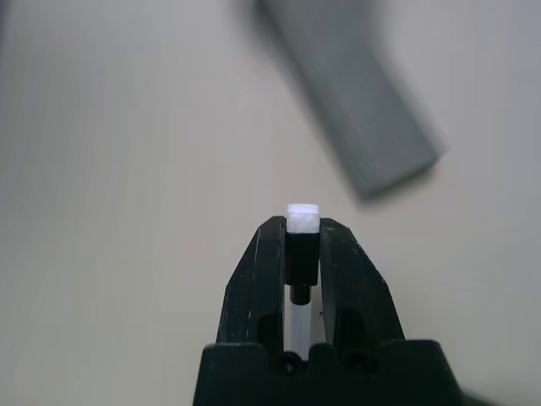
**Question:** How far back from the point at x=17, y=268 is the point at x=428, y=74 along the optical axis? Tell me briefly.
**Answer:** by 1.9 inches

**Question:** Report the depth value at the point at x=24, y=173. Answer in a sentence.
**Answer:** The depth is 7.4 inches.

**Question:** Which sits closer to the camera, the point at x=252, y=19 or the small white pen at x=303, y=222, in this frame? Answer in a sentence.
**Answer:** It looks like the small white pen at x=303, y=222 is nearer.

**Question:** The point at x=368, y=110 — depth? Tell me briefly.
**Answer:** 7.4 inches or so.

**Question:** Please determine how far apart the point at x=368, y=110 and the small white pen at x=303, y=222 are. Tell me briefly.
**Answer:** approx 4.0 inches

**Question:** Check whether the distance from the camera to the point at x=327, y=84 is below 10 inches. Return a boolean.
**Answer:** True

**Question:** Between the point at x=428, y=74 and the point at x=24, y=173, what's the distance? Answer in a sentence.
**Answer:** That's roughly 10.3 inches.

